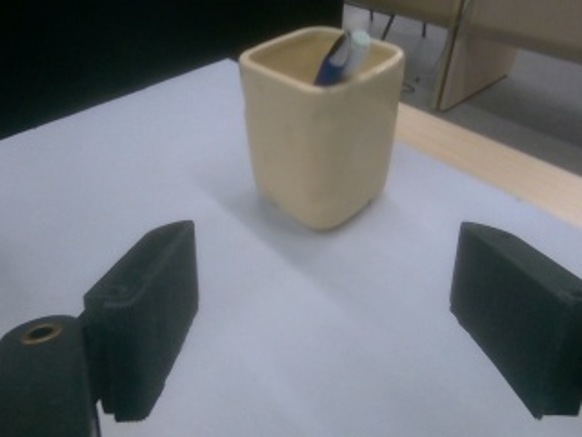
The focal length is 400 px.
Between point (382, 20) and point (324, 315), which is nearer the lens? point (324, 315)
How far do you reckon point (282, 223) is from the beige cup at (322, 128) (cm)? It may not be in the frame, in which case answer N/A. 9.5 cm
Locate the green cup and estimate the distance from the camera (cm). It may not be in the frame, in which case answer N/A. N/A
